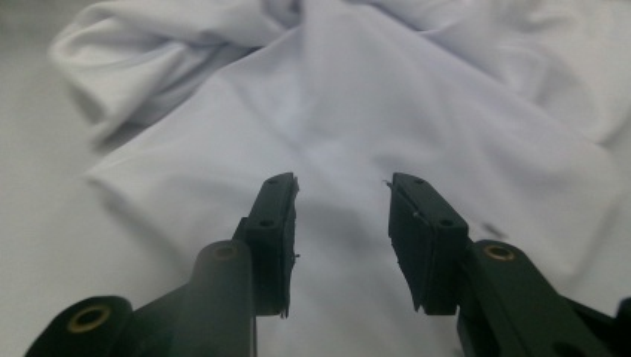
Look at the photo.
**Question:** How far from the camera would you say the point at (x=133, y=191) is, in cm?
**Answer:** 15.6 cm, roughly.

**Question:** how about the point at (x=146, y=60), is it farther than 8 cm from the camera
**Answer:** Yes.

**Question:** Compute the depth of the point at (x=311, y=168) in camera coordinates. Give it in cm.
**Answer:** That's 16.0 cm.

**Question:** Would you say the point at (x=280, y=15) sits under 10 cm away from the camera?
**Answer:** No.

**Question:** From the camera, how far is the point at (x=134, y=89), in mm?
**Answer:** The depth is 155 mm.

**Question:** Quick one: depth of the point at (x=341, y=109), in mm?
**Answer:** Close to 179 mm.

